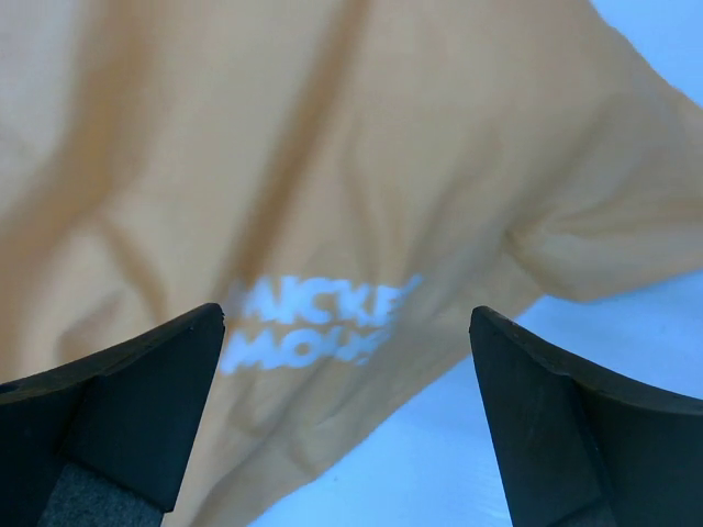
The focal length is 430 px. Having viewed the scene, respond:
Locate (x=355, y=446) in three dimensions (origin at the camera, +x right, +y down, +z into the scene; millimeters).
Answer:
(-3, 136, 313)

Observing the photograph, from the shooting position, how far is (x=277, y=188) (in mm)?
231

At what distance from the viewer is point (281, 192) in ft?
0.760

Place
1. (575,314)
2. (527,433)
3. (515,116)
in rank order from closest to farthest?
(527,433) → (515,116) → (575,314)

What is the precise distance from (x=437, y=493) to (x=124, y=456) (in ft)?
0.889

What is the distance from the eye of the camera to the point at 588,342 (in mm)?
296

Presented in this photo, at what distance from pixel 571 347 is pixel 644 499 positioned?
0.852 ft

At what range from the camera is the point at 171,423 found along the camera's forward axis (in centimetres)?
11.1

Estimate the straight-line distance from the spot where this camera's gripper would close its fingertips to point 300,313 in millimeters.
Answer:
89

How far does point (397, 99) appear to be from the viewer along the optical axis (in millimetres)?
224

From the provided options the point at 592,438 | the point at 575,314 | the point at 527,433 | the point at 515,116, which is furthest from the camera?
the point at 575,314

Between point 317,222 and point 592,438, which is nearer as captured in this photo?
point 592,438

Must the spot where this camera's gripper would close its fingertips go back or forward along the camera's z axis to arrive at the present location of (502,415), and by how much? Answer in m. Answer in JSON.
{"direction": "back", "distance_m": 0.034}

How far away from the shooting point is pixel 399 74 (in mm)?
224

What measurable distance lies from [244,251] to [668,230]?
0.835 feet

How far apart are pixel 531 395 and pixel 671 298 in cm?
26.7

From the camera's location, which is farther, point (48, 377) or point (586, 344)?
point (586, 344)

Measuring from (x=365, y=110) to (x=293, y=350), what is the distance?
13.5cm

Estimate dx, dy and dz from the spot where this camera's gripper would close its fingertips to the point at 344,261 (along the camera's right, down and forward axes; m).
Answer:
(-0.003, -0.018, 0.080)

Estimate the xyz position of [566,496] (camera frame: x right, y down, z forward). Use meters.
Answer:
(0.039, 0.044, 0.080)

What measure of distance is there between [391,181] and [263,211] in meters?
0.071

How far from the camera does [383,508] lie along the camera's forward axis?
309 millimetres

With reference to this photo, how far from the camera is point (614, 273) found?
0.271 m

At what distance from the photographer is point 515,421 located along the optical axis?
105 millimetres

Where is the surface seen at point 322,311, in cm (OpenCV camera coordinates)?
(-2.1, 2.8, 23.5)

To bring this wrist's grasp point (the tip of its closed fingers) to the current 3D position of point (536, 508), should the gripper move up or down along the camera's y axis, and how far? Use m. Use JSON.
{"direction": "down", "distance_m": 0.035}

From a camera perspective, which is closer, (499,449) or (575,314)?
(499,449)
